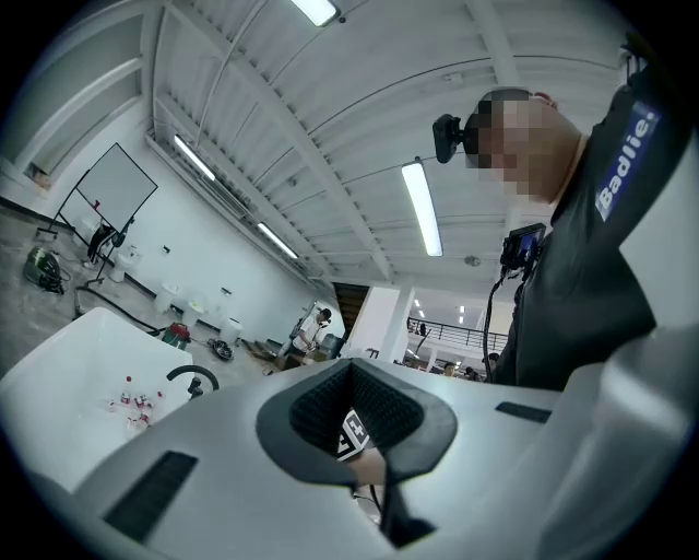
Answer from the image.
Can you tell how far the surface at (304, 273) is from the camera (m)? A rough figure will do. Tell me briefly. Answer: The surface at (304, 273) sits about 5.2 metres away.
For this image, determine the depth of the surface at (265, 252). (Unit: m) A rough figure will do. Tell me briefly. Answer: It's 4.5 metres away.
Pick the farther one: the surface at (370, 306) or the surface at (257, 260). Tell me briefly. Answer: The surface at (257, 260) is further.
